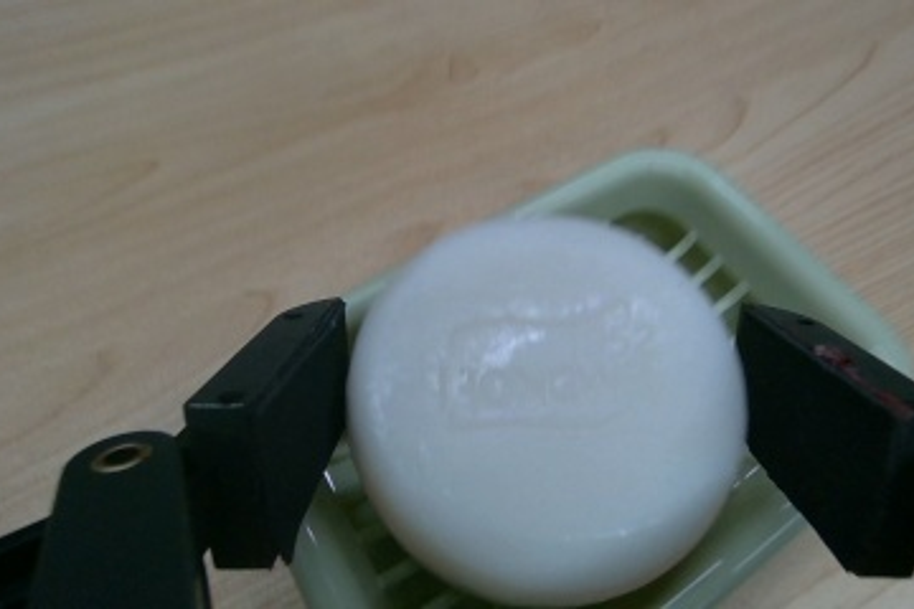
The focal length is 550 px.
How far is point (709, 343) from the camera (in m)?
0.076
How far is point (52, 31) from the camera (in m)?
0.199
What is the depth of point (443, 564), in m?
0.068
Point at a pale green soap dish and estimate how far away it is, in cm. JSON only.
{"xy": [653, 191], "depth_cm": 13.6}
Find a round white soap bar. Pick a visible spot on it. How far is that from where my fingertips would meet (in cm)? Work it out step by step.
Where the fingertips would meet: pixel (532, 341), depth: about 11.4 cm
Round white soap bar: pixel (547, 412), depth: about 7.1 cm
Forward = object depth - fingertip depth = 7.1 - 11.4 = -4.3 cm
Right of the fingertips: about -0.2 cm
Down from the fingertips: about 0.6 cm
Total distance = sqrt(forward^2 + right^2 + down^2) = sqrt((-4.3)^2 + (-0.2)^2 + 0.6^2) = 4.3 cm
